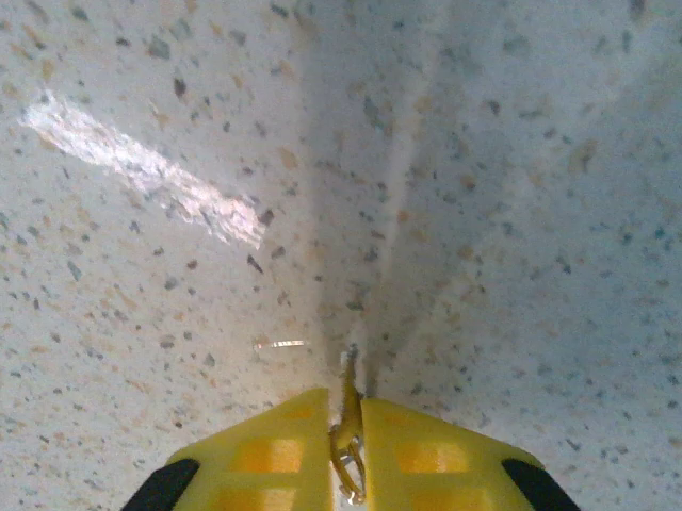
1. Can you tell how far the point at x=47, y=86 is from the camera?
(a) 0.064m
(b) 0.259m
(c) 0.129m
a
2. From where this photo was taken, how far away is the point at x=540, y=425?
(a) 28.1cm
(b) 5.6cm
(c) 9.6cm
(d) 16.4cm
c
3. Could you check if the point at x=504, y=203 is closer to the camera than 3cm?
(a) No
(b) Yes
a
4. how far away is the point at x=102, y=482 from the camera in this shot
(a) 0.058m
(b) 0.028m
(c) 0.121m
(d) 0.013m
c
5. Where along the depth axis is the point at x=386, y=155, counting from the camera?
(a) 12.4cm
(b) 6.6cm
b
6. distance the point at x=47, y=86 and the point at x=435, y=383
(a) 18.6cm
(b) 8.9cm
b
